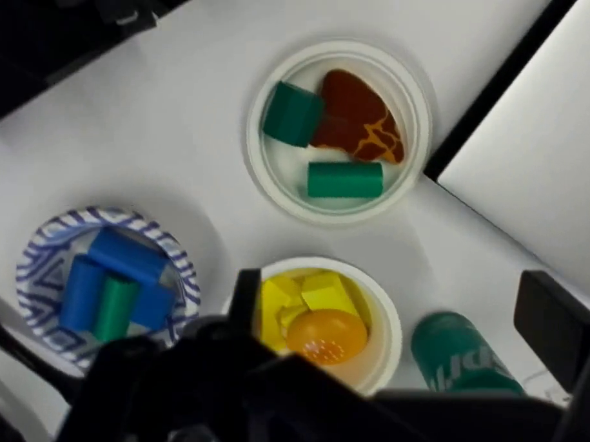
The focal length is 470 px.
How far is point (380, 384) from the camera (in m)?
0.409
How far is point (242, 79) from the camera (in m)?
0.382
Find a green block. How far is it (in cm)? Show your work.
Pixel: (115, 309)
Edges: (99, 306), (130, 314)
Apparent size = sqrt((130 - 99)^2 + (314 - 306)^2) = 32 px
True size ≈ 2.6 cm
Distance = focal length * true size / apparent size = 470 * 2.6 / 32 = 38.2 cm
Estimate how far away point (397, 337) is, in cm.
40.0
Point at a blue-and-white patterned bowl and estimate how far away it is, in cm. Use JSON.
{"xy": [187, 273], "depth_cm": 39.6}
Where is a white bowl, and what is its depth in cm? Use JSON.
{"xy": [390, 321], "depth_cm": 39.3}
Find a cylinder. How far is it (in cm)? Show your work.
Pixel: (344, 180)
Edges: (307, 180), (383, 180)
Apparent size = 383 - 307 = 76 px
True size ≈ 6.4 cm
Distance = focal length * true size / apparent size = 470 * 6.4 / 76 = 39.6 cm
